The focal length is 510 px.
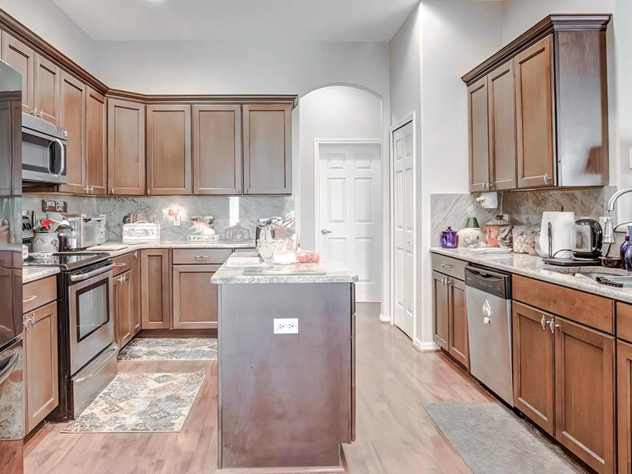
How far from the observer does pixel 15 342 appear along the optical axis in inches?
77.9

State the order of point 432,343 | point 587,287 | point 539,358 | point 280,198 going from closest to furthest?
1. point 587,287
2. point 539,358
3. point 432,343
4. point 280,198

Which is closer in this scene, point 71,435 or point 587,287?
point 587,287

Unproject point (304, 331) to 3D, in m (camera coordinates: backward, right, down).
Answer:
(-2.42, -0.06, 0.44)

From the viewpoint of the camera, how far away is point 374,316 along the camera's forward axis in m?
6.05

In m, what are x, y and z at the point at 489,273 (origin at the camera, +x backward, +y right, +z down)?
(-3.27, 1.08, 0.21)

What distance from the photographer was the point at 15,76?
6.38ft

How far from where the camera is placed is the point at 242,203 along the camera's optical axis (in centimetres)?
540

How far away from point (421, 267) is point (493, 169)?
1065 millimetres

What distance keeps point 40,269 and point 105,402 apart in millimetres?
1039

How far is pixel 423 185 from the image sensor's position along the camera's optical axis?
14.4 feet

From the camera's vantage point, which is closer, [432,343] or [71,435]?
[71,435]

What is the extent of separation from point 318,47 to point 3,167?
4.12 metres

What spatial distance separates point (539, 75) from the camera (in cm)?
319

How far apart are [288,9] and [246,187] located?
5.80ft

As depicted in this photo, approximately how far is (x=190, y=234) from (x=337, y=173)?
219 centimetres

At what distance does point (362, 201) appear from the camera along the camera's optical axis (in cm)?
663

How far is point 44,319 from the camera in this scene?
2.71 m

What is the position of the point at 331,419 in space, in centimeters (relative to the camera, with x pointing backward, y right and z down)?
(-246, 6, 85)

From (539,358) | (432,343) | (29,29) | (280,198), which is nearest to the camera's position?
(539,358)

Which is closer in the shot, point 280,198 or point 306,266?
point 306,266

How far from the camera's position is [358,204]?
21.7 ft

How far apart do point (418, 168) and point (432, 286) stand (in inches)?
40.4
